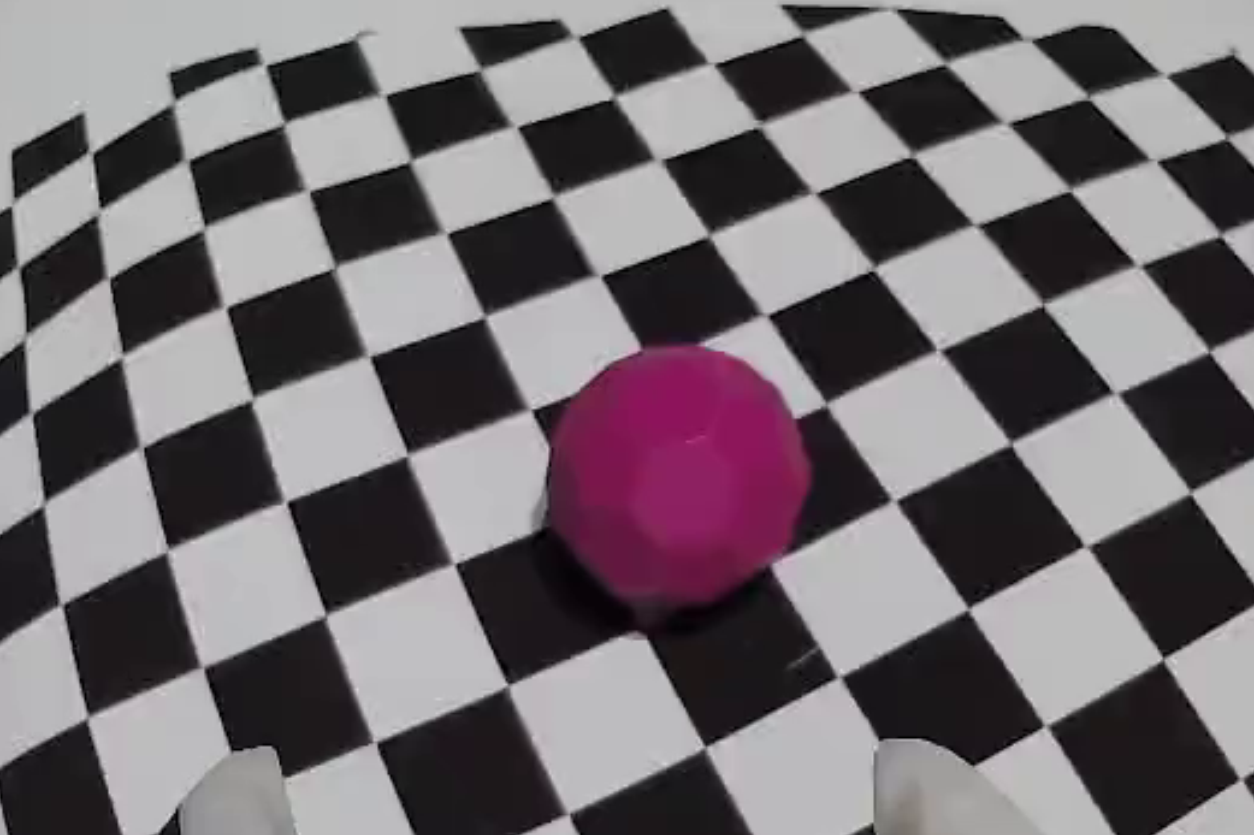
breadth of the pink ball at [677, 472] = 3.4 centimeters
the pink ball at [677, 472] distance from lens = 15.7 centimeters
